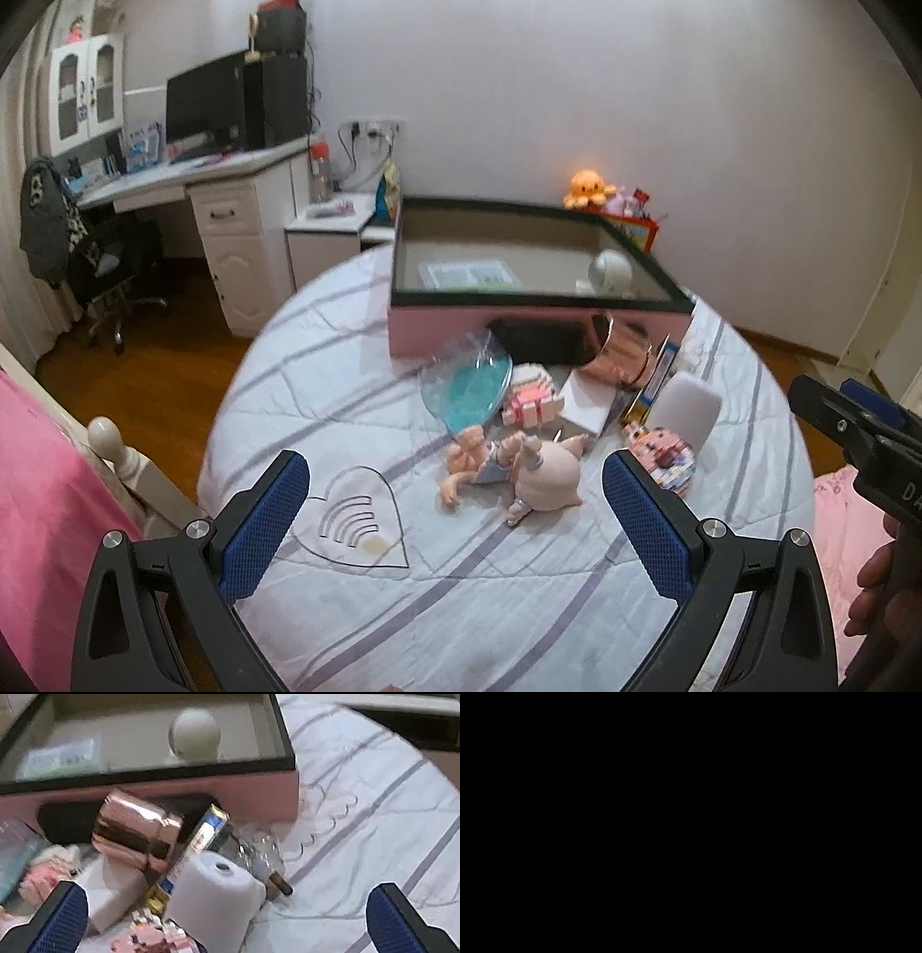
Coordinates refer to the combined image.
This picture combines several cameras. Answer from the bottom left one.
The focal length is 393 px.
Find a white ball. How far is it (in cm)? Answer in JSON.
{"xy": [194, 732], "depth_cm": 30.9}
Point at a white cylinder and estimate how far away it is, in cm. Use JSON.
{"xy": [217, 901], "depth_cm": 20.7}
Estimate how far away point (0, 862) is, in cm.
29.2
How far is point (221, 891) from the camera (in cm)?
20.7
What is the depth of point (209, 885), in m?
0.21
